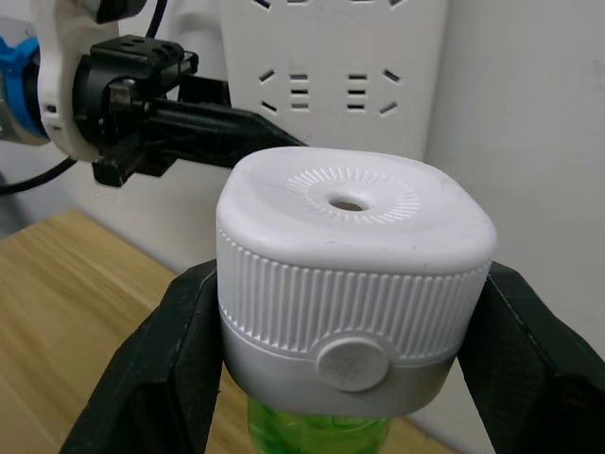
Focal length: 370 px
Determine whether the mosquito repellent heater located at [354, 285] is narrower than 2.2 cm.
no
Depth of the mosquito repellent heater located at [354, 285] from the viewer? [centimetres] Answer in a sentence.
The estimated depth of the mosquito repellent heater located at [354, 285] from the camera is 6.2 cm.
